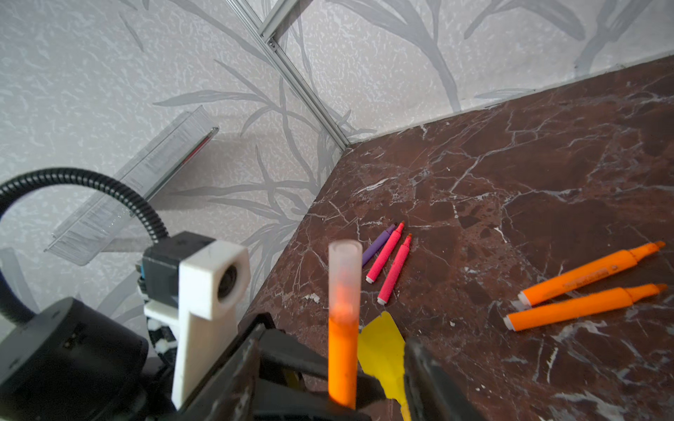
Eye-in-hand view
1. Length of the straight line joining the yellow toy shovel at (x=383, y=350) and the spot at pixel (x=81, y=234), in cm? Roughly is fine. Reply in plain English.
Around 52 cm, point to point.
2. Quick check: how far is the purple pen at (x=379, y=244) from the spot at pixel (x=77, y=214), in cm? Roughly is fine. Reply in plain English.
Straight line: 60 cm.
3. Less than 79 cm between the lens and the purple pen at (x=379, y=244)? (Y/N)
Y.
